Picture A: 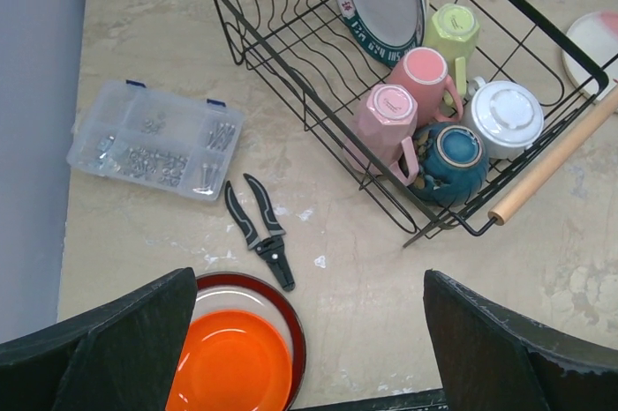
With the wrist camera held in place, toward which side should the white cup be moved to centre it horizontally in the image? Left
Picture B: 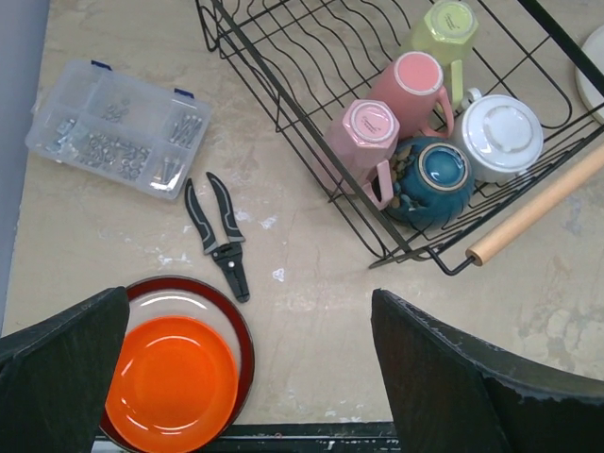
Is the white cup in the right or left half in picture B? Right
